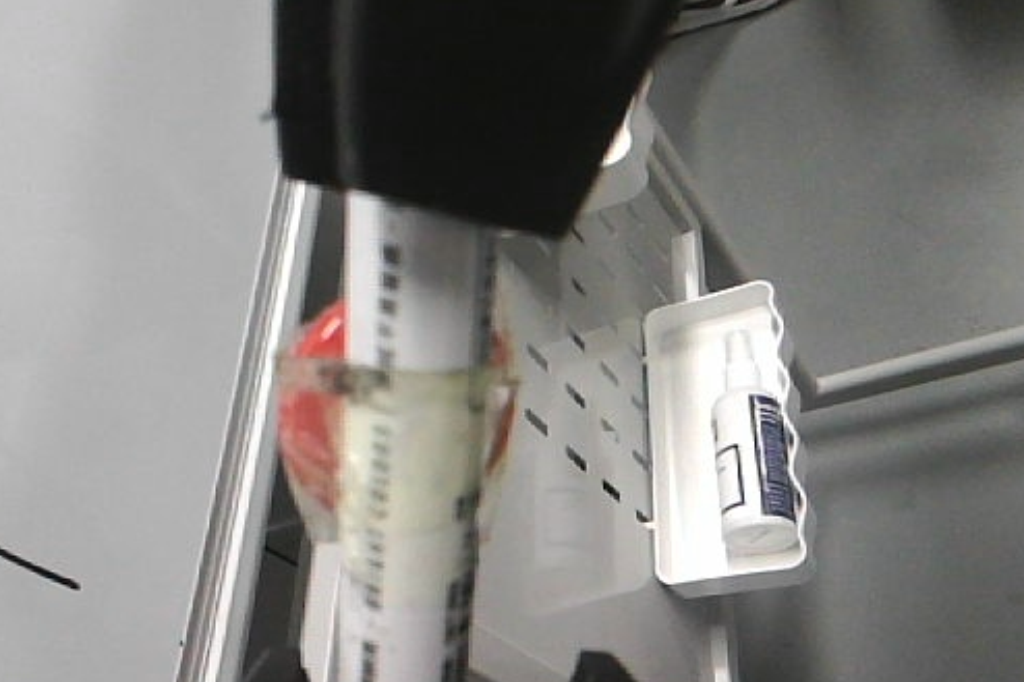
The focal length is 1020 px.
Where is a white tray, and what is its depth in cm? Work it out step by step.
Location: (683, 403)
Edge pixels: (650, 443), (797, 437)
Apparent span = sqrt((797 - 650)**2 + (443 - 437)**2) = 147 px
Actual span ~ 8.8 cm
Distance = focal length * actual span / apparent span = 1020 * 8.8 / 147 = 61.1 cm
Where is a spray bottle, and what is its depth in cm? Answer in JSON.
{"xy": [751, 448], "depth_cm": 58.9}
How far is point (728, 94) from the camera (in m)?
1.441
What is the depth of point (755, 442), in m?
0.591
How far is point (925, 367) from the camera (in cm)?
102.2
